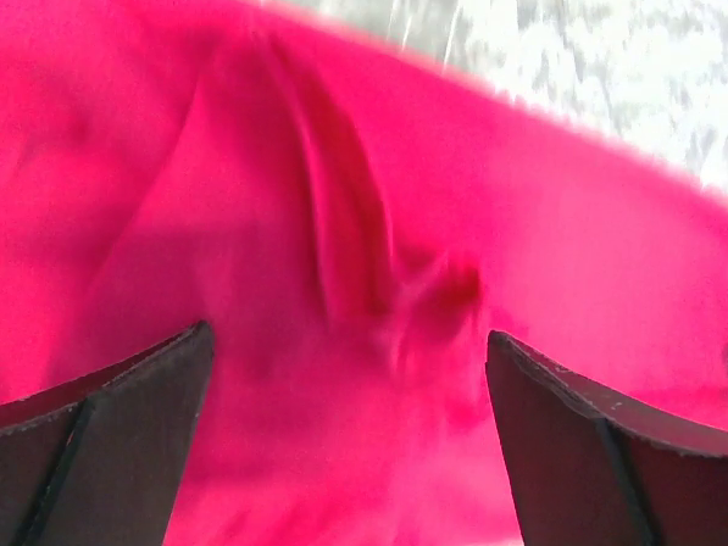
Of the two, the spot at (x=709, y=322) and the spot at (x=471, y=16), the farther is the spot at (x=709, y=322).
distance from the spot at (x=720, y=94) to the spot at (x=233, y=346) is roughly 28 cm
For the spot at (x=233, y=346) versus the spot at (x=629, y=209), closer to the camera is the spot at (x=233, y=346).
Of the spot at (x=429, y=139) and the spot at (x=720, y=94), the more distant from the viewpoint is the spot at (x=720, y=94).
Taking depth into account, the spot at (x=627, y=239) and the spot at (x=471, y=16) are 15 cm apart.
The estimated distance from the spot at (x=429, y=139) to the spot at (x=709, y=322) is 26 cm.
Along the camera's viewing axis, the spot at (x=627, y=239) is 25 cm out.
